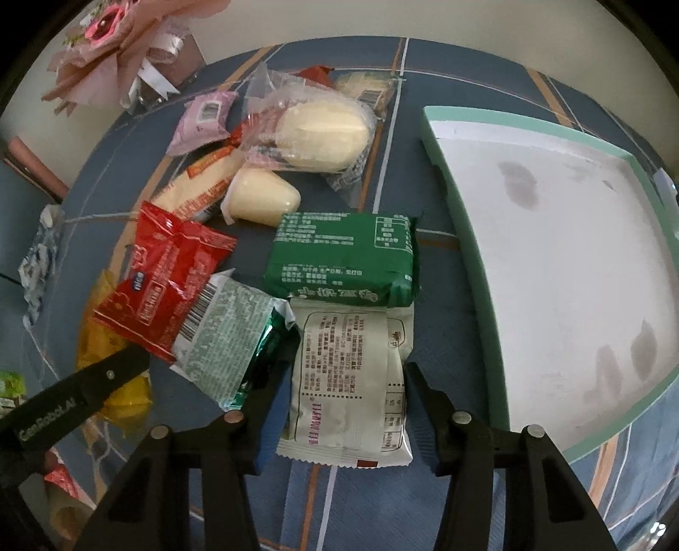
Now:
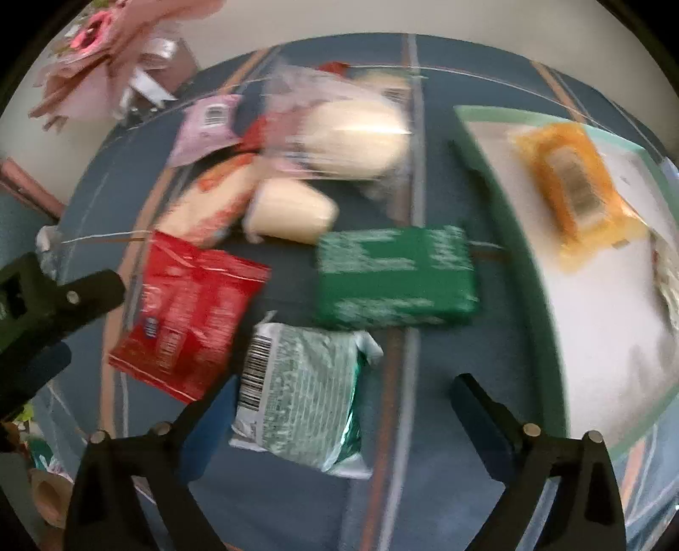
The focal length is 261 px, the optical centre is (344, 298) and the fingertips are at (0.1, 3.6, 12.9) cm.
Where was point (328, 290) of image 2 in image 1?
[276, 255]
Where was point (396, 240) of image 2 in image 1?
[343, 221]
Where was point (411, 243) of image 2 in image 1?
[357, 224]
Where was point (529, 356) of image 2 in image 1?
[476, 342]
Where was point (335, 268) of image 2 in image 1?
[285, 238]
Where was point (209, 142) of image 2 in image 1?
[203, 135]
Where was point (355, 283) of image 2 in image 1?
[301, 252]
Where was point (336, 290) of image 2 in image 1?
[283, 257]
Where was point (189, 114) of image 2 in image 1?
[189, 108]
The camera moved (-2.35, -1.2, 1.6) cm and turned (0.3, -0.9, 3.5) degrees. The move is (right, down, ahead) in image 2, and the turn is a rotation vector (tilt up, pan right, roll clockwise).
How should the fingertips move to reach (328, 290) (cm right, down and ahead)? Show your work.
Match in image 1: (276, 255)
Lens distortion: small
Without the rotation = (276, 255) rotated by (-0.3, 0.9, -3.5) degrees = (278, 261)
Shift in x = 278 − 328 = -50 px
Pixels from centre = 278 − 344 = -66 px
Depth = (focal length × move right − pixels from centre × move ahead) ÷ shift = (261 × (-2.35) − (-66) × 1.6) ÷ (-50) = (-613.35 − (-105.6)) ÷ (-50) = -507.75 ÷ (-50) = 10.2 cm
Right of the camera = (x − centre x) × depth ÷ focal length = (328 − 344) × 10.2 ÷ 261 = -0.6 cm
Down from the camera = (y − centre y) × depth ÷ focal length = (290 − 298) × 10.2 ÷ 261 = -0.3 cm
From the fingertips = (right, down, depth) − fingertips = (-0.6, -0.3, 10.2) − (0.1, 3.6, 12.9) = (-0.7, -3.9, -2.7) cm
Between the fingers? no
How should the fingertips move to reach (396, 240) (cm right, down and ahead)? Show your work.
Match in image 1: (343, 221)
Lens distortion: small
Without the rotation = (343, 221) rotated by (-0.3, 0.9, -3.5) degrees = (342, 223)
Shift in x = 342 − 396 = -54 px
Pixels from centre = 342 − 344 = -2 px
Depth = (focal length × move right − pixels from centre × move ahead) ÷ shift = (261 × (-2.35) − (-2) × 1.6) ÷ (-54) = (-613.35 − (-3.2)) ÷ (-54) = -610.15 ÷ (-54) = 11.3 cm
Right of the camera = (x − centre x) × depth ÷ focal length = (396 − 344) × 11.3 ÷ 261 = 2.3 cm
Down from the camera = (y − centre y) × depth ÷ focal length = (240 − 298) × 11.3 ÷ 261 = -2.5 cm
From the fingertips = (right, down, depth) − fingertips = (2.3, -2.5, 11.3) − (0.1, 3.6, 12.9) = (2.2, -6.1, -1.6) cm
Between the fingers? no
